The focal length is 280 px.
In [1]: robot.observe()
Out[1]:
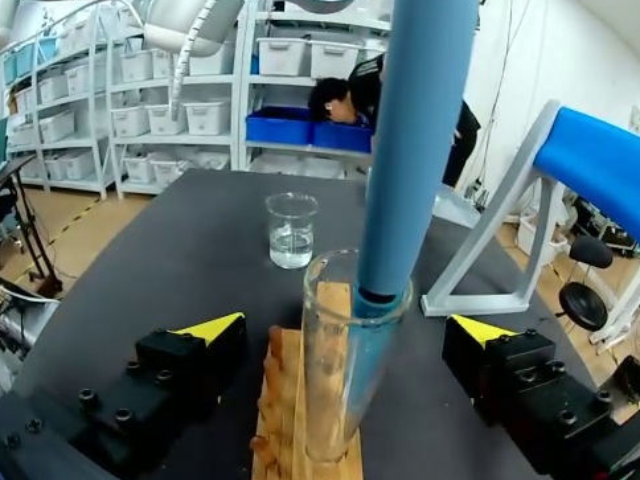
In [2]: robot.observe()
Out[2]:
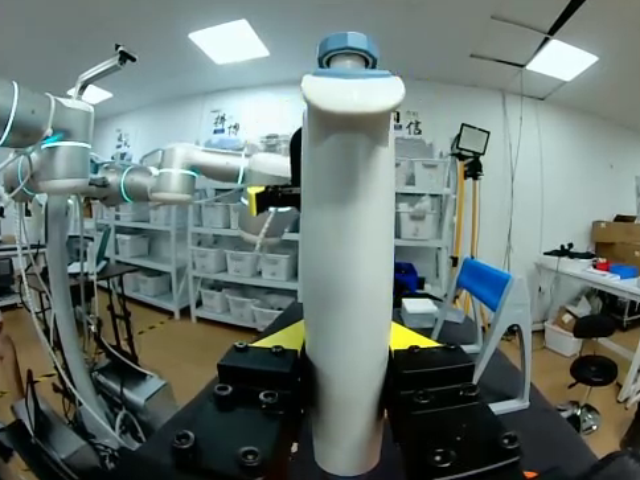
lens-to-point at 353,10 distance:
152 cm.
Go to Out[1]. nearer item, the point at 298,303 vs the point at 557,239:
The point at 298,303.
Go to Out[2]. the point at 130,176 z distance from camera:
75 cm.
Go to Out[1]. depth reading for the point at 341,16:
122 cm.
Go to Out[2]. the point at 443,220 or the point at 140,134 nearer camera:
The point at 443,220.
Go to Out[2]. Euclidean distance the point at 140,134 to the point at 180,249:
194 cm.
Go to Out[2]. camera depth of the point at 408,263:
253 cm.
